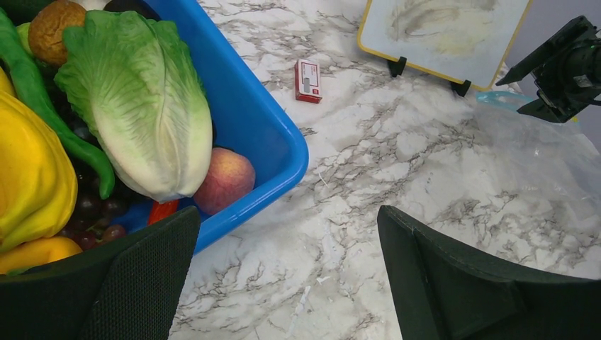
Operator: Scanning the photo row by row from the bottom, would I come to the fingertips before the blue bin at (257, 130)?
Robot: yes
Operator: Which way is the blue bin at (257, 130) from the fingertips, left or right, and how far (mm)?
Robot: 39 millimetres left
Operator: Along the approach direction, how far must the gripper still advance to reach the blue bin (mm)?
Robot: 159 millimetres
